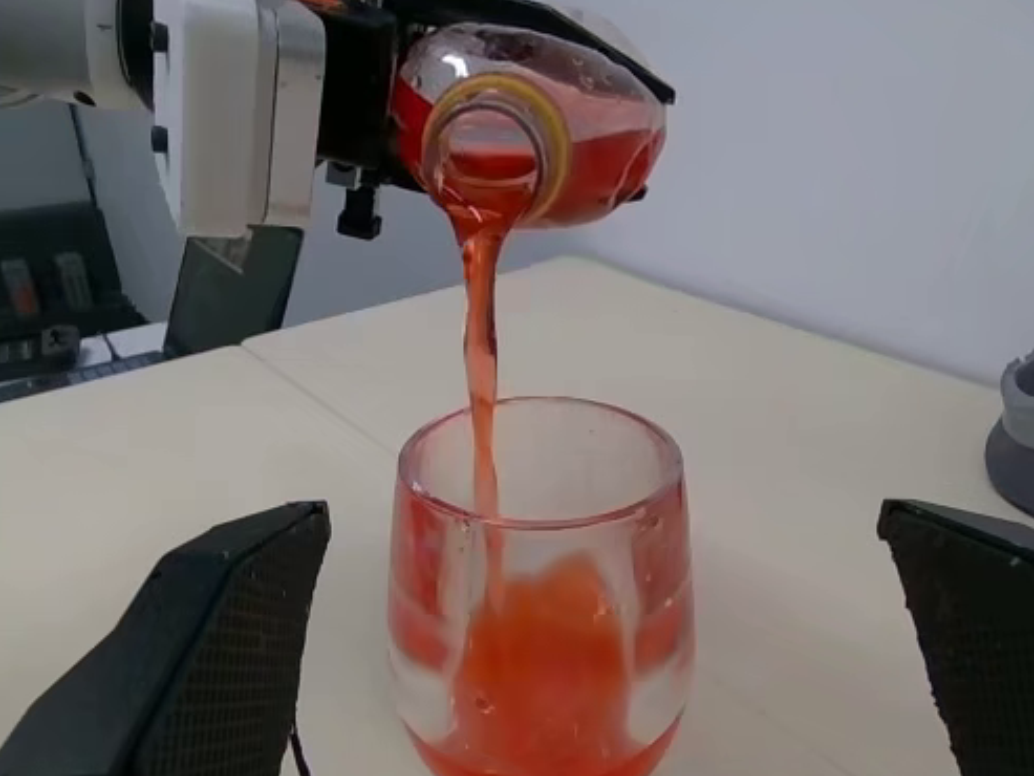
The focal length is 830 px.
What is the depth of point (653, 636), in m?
0.183
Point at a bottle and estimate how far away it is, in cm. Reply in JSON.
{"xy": [523, 131], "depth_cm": 16.3}
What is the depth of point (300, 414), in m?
0.619
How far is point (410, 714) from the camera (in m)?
0.186
